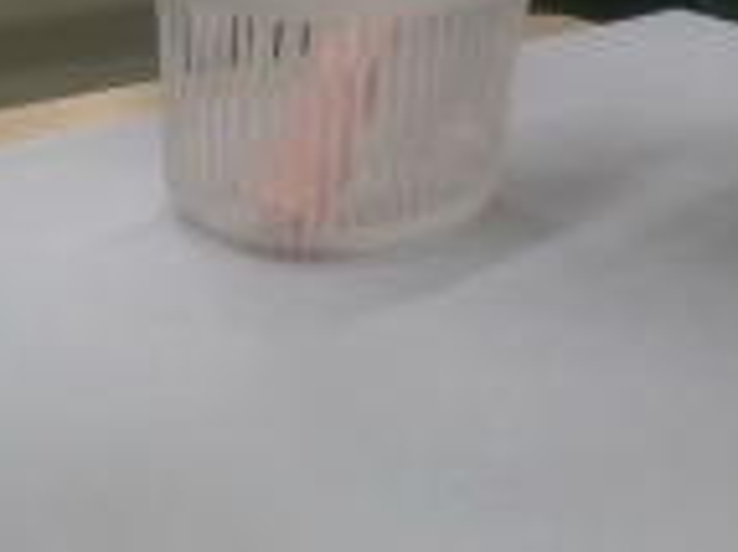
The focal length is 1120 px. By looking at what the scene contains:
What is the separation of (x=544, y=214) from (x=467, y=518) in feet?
0.608

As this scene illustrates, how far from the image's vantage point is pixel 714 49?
0.636m

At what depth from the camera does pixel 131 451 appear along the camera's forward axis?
27.1 cm

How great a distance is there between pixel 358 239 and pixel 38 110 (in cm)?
25.8

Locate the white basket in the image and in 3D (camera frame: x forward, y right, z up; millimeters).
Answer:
[338,74], at (339, -10, 60)

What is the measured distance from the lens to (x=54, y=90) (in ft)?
5.542

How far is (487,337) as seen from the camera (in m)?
0.336

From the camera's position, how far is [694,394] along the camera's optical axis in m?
0.318

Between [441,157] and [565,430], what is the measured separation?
0.116m

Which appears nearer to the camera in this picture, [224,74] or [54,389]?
[54,389]

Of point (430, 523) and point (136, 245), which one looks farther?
point (136, 245)

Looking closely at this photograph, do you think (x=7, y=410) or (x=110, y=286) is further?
(x=110, y=286)

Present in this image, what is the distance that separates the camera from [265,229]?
1.206ft

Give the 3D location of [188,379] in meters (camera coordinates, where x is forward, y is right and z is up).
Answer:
(0.303, -0.050, -0.028)

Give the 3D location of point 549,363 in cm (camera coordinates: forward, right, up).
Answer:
(32.5, 5.0, -2.5)

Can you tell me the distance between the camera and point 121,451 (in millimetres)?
270

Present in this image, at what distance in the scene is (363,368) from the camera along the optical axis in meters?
0.314

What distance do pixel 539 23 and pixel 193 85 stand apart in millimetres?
435
